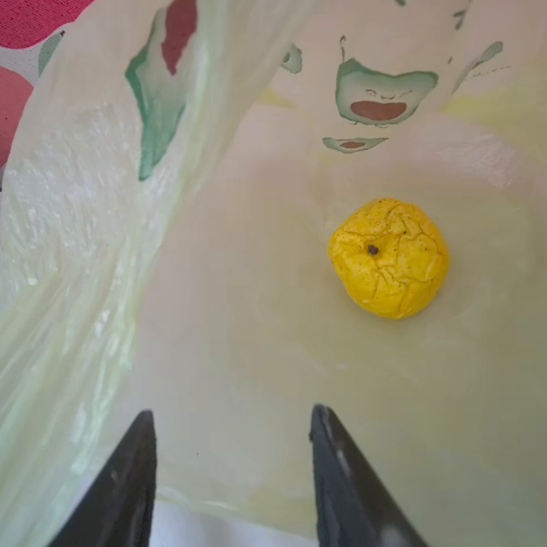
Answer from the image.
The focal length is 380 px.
The wrinkled yellow fruit is located 6.7 inches from the end effector's fingertips.
